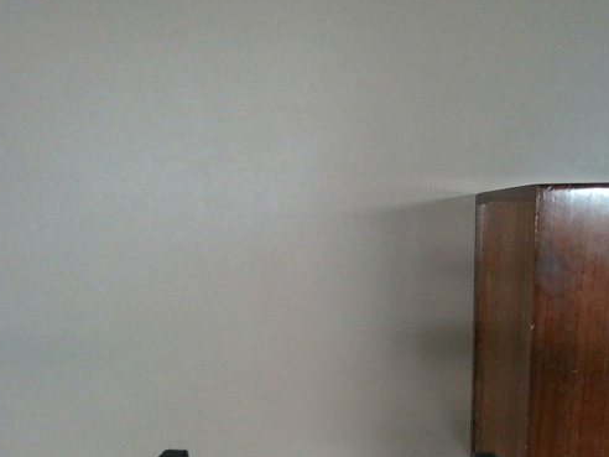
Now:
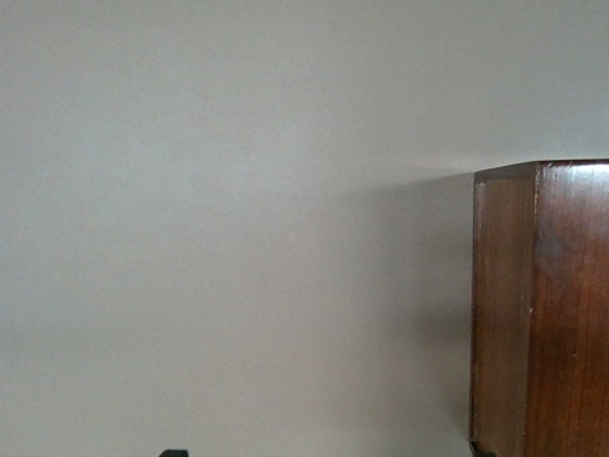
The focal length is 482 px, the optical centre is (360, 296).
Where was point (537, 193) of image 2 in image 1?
[538, 215]
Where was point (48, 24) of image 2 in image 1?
[70, 50]
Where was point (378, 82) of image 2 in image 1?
[383, 107]
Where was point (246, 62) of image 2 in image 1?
[258, 87]
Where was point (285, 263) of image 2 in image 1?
[291, 280]
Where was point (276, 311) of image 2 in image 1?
[282, 327]
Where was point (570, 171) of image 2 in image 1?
[568, 194]
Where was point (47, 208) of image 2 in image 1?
[61, 225]
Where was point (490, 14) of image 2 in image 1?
[491, 45]
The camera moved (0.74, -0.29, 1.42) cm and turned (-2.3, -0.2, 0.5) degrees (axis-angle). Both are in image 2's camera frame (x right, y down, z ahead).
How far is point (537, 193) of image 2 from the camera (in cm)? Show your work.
Same point in image 1: (538, 215)
Lens distortion: small
Corrected for the turn = (538, 215) rotated by (2.3, 0.2, -0.5) degrees = (540, 193)
Disparity in x = 540 - 537 = 3 px, too small to triangulate
Depth ≈ 36.0 cm
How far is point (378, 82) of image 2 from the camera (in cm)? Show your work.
Same point in image 1: (383, 107)
Lens distortion: small
Corrected for the turn = (383, 107) rotated by (2.3, 0.2, -0.5) degrees = (383, 84)
Disparity in x = 383 - 378 = 5 px, too small to triangulate
Depth ≈ 54.4 cm
